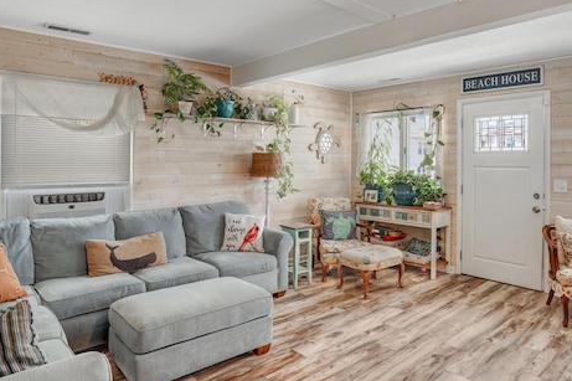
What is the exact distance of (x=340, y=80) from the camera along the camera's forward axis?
202 inches

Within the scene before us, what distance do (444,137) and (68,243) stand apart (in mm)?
4060

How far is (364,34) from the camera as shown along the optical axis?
3099mm

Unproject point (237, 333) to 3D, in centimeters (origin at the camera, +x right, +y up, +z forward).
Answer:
(-31, -95, 285)

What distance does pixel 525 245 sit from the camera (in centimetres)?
420

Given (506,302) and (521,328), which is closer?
(521,328)

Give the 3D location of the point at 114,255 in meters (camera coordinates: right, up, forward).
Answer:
(-1.35, -0.50, 3.45)

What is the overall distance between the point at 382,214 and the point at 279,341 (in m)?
2.46

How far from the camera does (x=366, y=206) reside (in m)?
5.35

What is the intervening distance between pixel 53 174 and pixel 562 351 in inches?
171

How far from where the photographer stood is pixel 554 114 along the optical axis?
12.8 feet

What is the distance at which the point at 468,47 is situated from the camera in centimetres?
352

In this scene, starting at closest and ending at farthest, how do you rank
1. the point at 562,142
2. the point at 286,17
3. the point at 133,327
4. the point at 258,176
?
1. the point at 133,327
2. the point at 286,17
3. the point at 562,142
4. the point at 258,176

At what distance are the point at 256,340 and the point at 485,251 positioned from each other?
2980 mm

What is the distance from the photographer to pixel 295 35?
3.44 m

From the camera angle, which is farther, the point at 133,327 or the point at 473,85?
the point at 473,85

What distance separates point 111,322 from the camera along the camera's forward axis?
284 centimetres

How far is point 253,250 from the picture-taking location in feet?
13.7

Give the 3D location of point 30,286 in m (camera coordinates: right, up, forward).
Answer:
(-1.84, -0.68, 3.22)

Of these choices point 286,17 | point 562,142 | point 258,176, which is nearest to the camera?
point 286,17

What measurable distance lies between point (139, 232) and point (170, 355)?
1496 mm

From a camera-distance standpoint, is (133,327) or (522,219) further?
(522,219)

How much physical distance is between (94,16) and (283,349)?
2.87 metres
